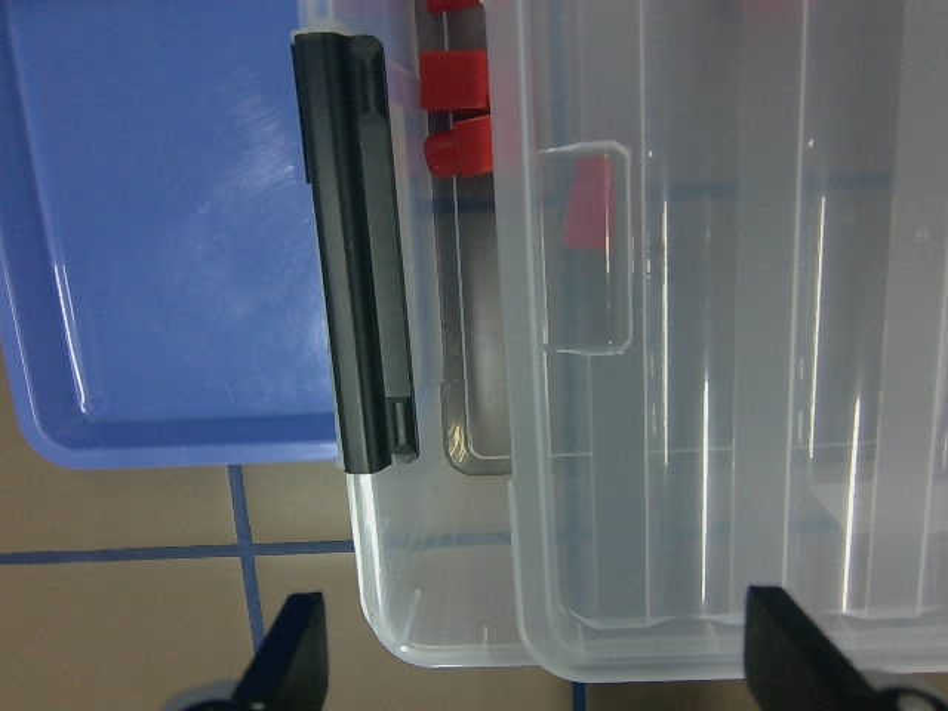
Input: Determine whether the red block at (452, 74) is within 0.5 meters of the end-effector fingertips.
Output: yes
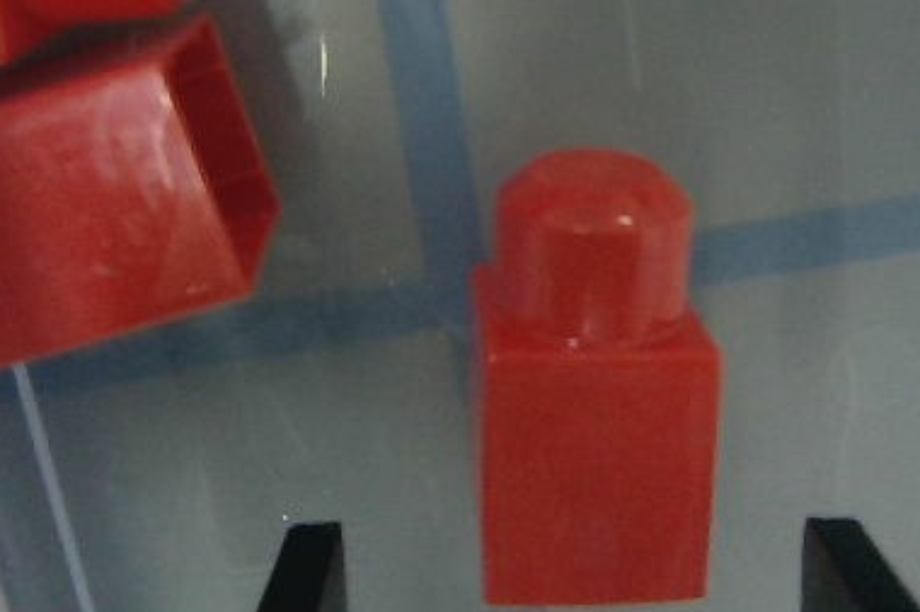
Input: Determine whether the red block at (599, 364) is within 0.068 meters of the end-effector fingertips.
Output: yes
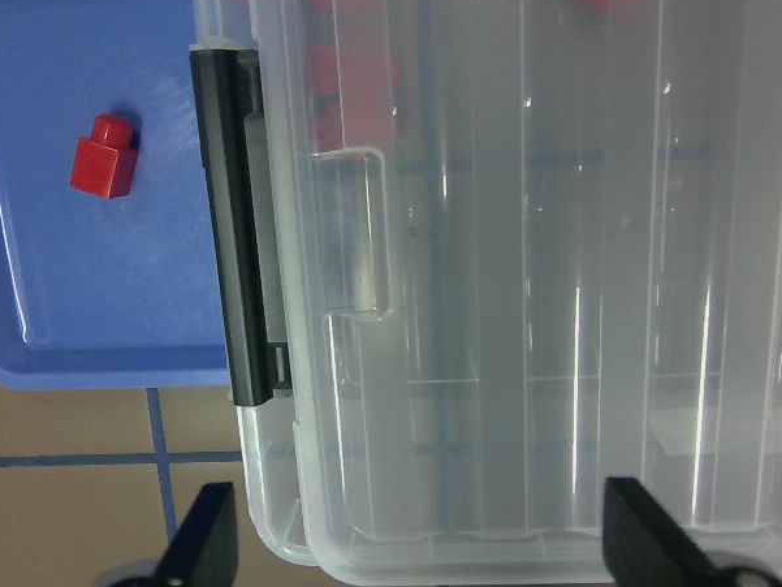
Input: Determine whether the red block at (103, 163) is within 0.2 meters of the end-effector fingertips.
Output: no
